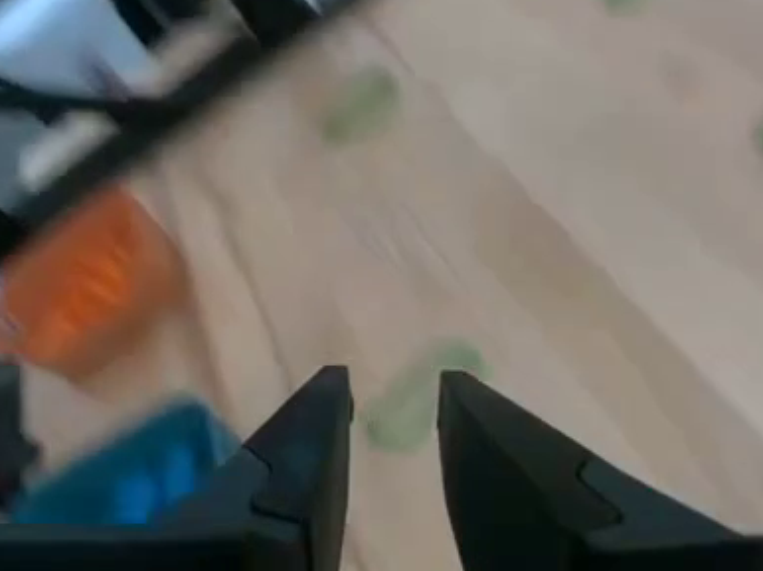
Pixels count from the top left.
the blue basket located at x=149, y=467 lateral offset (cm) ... 12.2 to the left
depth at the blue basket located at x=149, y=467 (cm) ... 37.9
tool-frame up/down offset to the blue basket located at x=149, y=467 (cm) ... 18.0 down
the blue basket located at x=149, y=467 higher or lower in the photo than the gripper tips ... lower
